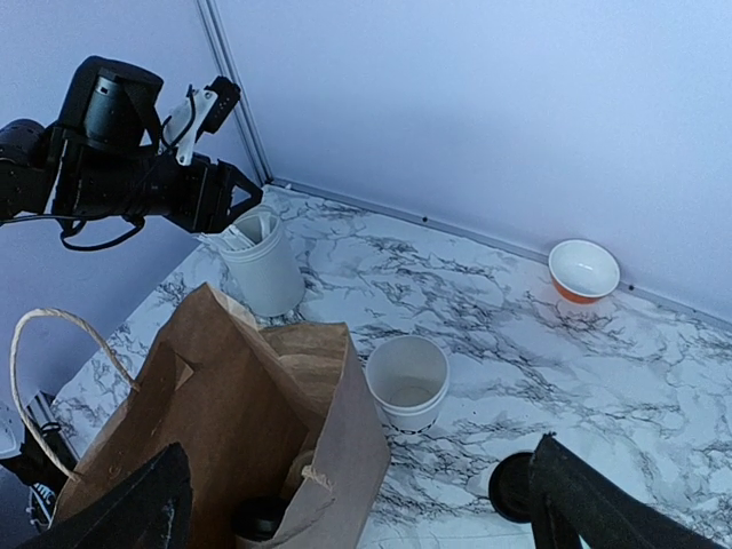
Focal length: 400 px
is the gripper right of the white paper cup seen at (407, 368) No
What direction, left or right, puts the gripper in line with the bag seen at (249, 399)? Left
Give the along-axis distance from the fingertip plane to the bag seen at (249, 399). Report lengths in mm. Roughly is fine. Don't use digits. One hundred ninety-two millimetres
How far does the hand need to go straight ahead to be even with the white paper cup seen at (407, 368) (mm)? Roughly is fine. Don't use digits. Two hundred eighty-four millimetres
